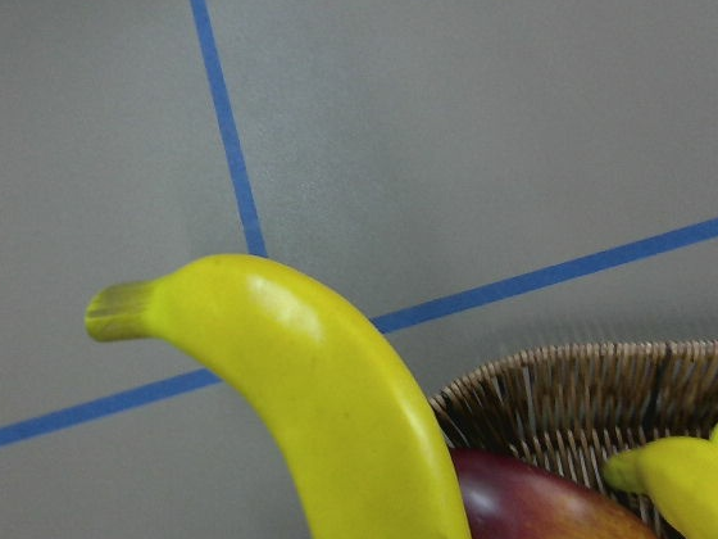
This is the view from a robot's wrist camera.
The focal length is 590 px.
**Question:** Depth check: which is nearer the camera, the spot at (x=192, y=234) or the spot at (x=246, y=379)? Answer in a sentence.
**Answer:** It looks like the spot at (x=246, y=379) is nearer.

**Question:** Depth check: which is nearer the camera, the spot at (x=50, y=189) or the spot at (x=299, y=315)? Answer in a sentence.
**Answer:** It looks like the spot at (x=299, y=315) is nearer.

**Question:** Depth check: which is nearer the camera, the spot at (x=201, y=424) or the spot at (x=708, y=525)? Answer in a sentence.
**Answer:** It looks like the spot at (x=708, y=525) is nearer.

